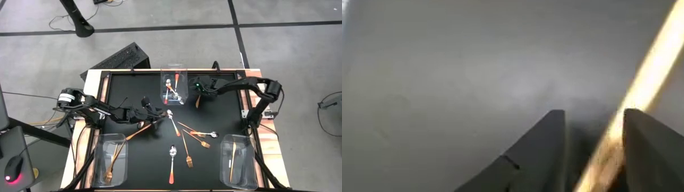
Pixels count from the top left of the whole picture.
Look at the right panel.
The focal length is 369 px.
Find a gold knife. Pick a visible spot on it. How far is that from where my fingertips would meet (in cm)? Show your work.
Where the fingertips would meet: at (593, 125), depth ~ 10.9 cm
Gold knife: at (673, 27), depth ~ 13.9 cm
Ahead = object depth - fingertip depth = 13.9 - 10.9 = 3.0 cm
Right of the fingertips ~ 3.3 cm
Down from the fingertips ~ -3.2 cm
Distance = sqrt(ahead**2 + right**2 + down**2) = sqrt(3.0**2 + 3.3**2 + (-3.2)**2) = 5.5 cm
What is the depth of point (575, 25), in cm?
14.6
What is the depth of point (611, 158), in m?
0.126
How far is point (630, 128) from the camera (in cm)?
9.5
